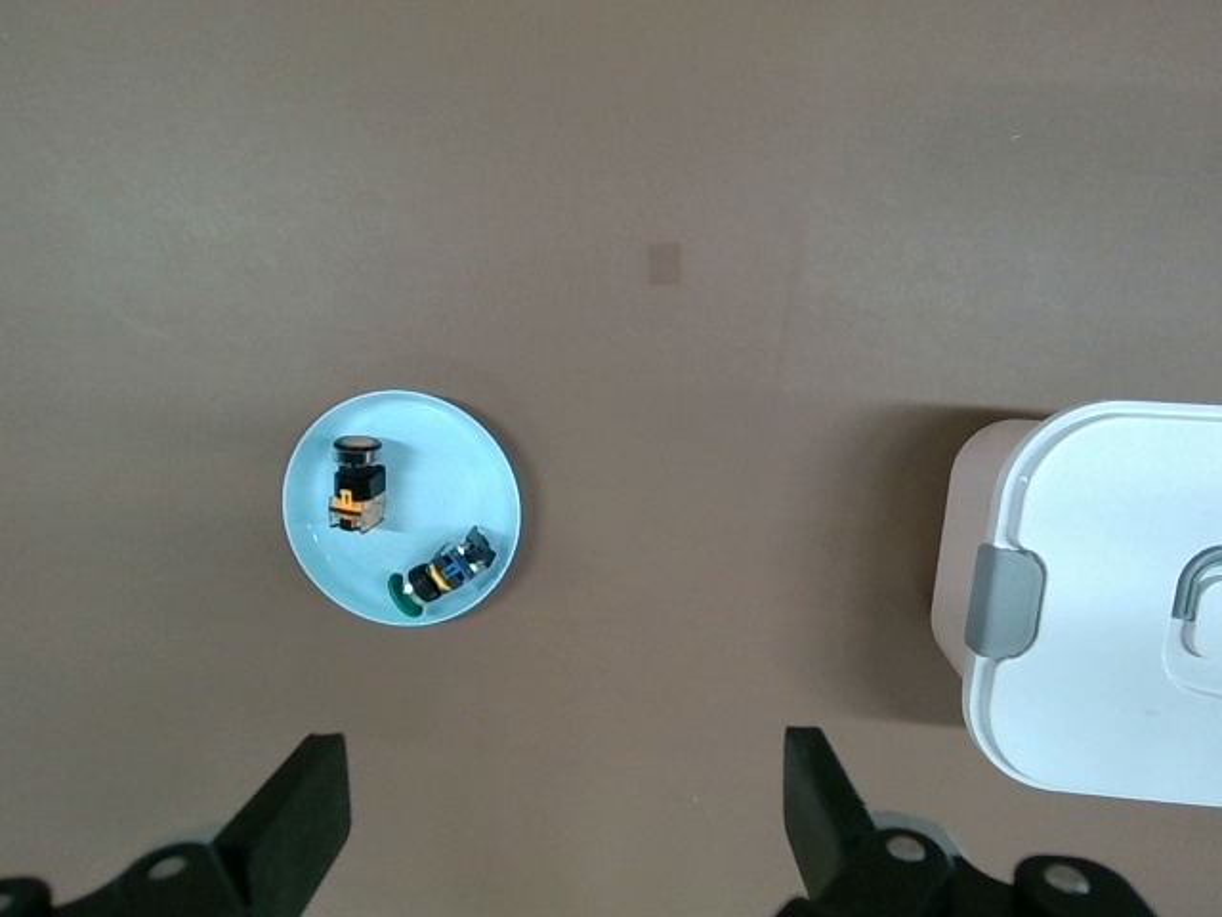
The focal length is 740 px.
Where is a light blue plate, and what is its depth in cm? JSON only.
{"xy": [451, 482], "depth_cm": 57.6}
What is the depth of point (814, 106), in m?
0.522
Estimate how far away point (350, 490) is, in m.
0.543
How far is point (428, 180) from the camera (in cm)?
54.1
